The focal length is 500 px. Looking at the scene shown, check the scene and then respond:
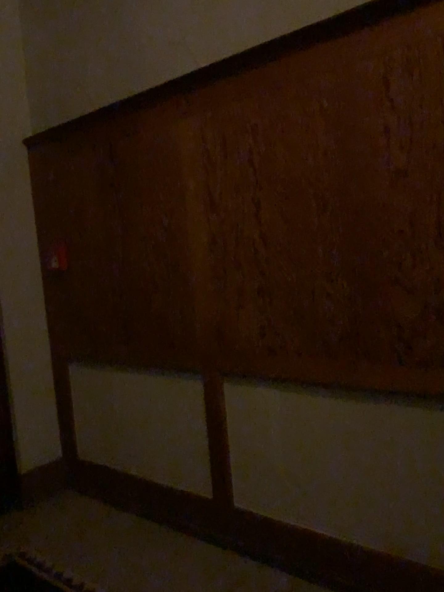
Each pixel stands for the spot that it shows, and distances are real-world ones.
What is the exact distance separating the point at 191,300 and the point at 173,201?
19.4 inches

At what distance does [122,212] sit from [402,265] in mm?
1513

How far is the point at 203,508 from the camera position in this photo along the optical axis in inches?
100.0

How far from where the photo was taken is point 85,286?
2963 mm

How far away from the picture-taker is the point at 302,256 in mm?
2018

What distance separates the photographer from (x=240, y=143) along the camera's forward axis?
2.14 metres

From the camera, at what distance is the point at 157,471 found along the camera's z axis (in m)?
2.77

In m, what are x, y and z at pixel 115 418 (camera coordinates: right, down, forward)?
(-0.63, 0.77, 2.95)

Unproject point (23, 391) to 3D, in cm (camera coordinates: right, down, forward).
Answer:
(-124, 63, 311)

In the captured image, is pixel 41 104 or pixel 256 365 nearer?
pixel 256 365

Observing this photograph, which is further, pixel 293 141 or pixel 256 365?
pixel 256 365

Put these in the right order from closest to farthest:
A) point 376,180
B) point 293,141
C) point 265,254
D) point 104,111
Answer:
1. point 376,180
2. point 293,141
3. point 265,254
4. point 104,111

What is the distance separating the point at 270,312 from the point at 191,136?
0.89 m

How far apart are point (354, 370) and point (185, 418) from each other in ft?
3.37

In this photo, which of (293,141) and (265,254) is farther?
(265,254)

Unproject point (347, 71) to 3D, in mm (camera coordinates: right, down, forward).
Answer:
(458, -792, 1805)

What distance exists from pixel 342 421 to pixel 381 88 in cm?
127

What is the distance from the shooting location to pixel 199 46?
7.36ft

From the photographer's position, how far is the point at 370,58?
5.74 ft

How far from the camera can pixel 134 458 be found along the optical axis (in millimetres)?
2877

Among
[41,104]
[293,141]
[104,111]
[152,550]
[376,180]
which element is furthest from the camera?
[41,104]

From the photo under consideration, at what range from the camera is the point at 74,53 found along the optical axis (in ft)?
9.20

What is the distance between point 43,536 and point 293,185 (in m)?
2.22
